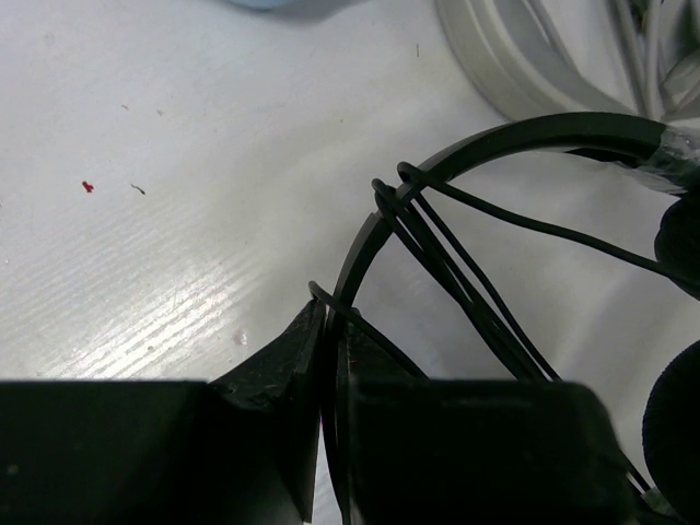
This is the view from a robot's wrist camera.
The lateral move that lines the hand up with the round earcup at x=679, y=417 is 11 cm right.
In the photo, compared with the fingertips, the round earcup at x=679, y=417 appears lower.
